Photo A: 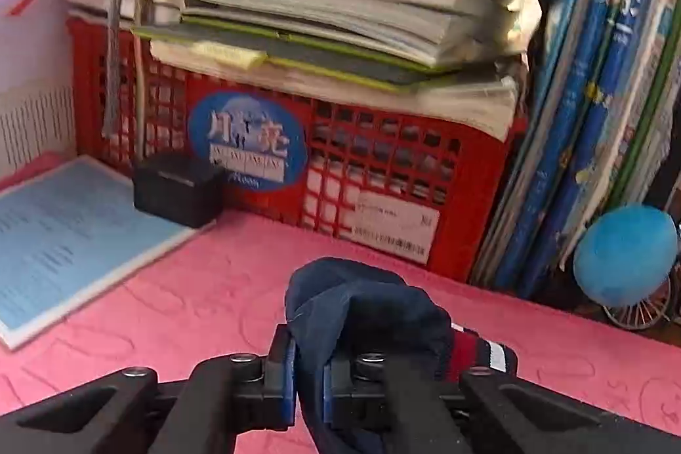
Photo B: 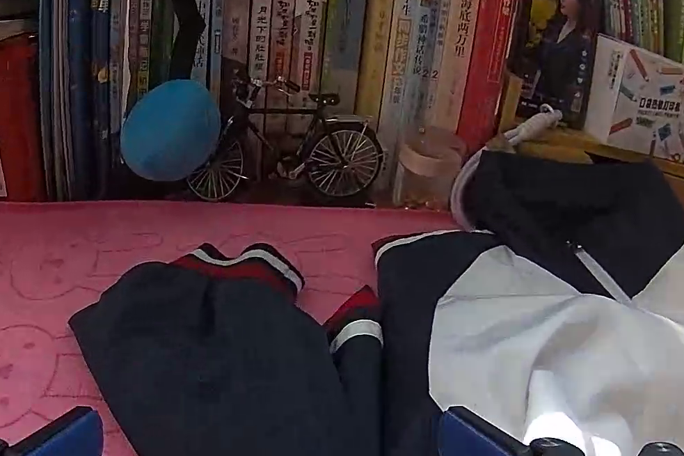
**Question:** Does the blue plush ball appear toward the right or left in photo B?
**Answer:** left

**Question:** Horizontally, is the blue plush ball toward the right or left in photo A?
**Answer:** right

